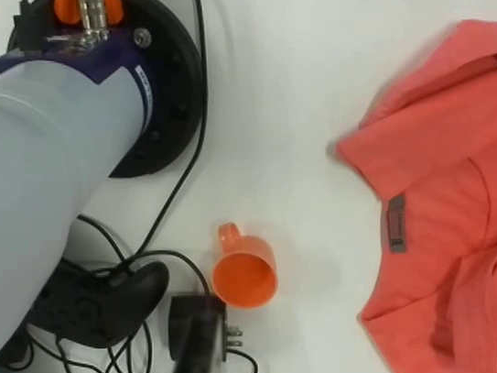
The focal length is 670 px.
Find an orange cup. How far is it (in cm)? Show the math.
Location: (243, 271)
Opposite edges: (241, 307), (250, 237)
Apparent size = √((250 - 241)² + (307 - 237)²) = 71 px
True size ≈ 6.4 cm
Distance = focal length · true size / apparent size = 670 · 6.4 / 71 = 60.4 cm
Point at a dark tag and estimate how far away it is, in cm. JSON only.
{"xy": [394, 218], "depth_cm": 57.8}
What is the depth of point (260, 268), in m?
0.602
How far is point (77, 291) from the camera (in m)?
0.610
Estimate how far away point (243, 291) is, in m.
0.602
